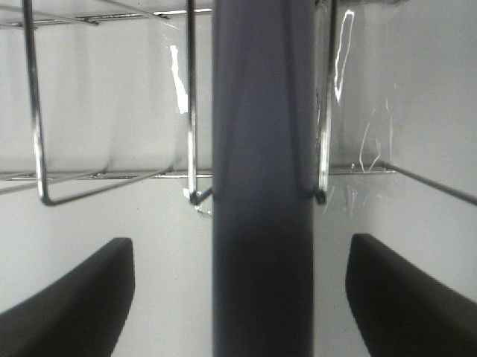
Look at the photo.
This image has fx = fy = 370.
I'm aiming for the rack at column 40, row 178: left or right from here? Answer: Left.
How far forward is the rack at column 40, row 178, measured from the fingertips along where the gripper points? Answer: 3.8 in.
